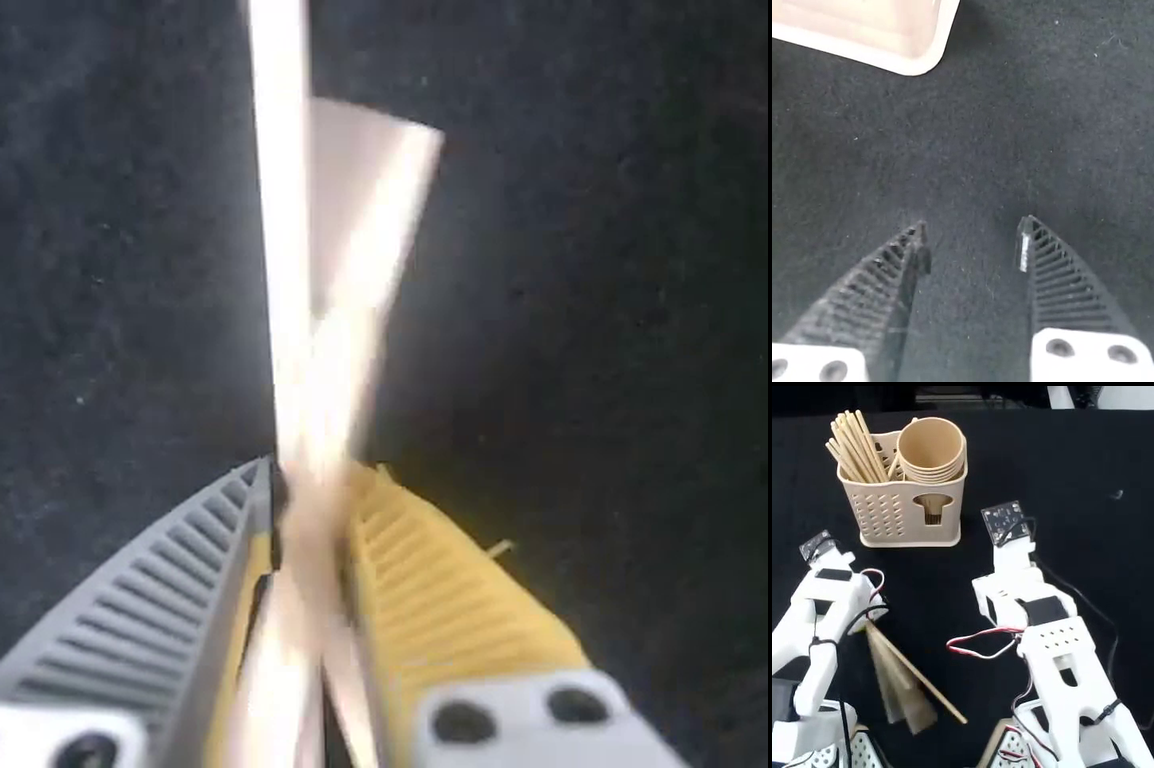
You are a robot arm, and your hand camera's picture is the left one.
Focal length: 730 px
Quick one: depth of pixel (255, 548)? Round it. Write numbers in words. eleven centimetres
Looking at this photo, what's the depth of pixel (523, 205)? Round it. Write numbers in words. eleven centimetres
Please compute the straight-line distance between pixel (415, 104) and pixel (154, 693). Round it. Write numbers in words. eight centimetres
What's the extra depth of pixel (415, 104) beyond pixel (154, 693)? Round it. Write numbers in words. two centimetres
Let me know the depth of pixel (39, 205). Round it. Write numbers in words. ten centimetres
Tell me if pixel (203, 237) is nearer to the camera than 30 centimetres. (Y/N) Y
